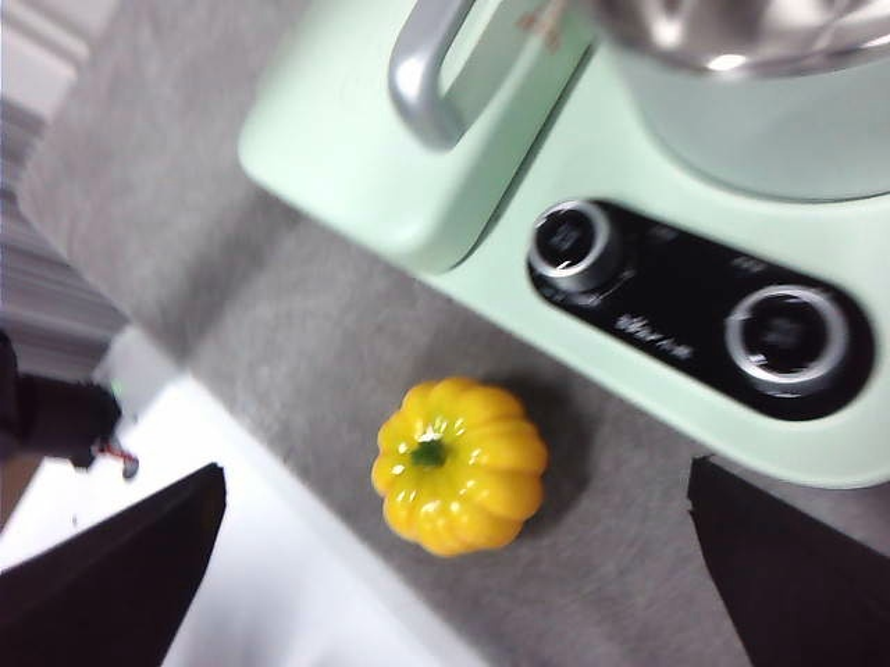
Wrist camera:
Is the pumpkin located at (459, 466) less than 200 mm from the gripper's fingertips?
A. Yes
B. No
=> A
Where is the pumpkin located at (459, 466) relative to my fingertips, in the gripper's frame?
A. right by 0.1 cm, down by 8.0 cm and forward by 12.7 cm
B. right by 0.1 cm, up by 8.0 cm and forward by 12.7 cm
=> A
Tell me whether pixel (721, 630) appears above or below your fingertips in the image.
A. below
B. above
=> A
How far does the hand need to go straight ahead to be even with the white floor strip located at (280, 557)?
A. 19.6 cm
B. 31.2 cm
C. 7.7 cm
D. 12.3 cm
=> A
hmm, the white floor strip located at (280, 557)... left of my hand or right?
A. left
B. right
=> A
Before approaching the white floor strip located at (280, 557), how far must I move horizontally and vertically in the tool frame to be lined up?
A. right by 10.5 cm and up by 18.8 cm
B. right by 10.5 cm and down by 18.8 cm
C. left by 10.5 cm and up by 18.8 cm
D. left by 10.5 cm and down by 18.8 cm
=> D
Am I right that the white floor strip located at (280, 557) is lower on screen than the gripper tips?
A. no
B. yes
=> B
